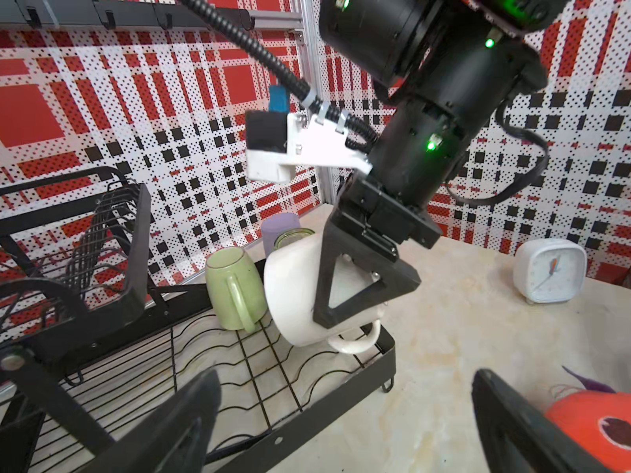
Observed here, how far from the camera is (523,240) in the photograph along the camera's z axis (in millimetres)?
529

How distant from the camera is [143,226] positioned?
0.261m

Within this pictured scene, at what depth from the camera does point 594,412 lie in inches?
7.92

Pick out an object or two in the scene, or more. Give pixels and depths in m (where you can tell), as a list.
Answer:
- lilac tumbler [279, 228]
- dish rack [135, 261]: 0.206 m
- white mug [292, 295]: 0.205 m
- pale green mug [233, 295]: 0.390 m

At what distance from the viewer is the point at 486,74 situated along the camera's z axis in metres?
0.146

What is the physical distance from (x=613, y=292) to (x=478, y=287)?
0.671 ft

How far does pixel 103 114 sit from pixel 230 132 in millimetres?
228

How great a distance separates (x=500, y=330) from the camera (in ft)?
1.222

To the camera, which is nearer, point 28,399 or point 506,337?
point 28,399

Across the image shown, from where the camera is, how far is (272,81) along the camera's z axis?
0.677 meters

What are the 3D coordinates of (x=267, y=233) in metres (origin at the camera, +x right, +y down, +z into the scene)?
(-0.072, -0.005, 0.429)

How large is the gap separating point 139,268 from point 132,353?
0.336 metres

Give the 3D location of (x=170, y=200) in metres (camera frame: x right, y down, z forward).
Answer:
(-0.309, -0.074, 0.612)

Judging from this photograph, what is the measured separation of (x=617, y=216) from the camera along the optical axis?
404 millimetres

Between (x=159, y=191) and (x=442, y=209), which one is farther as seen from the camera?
(x=442, y=209)

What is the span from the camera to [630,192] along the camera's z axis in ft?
1.253

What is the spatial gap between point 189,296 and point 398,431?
0.369 m

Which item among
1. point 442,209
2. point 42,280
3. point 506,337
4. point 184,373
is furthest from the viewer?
point 442,209
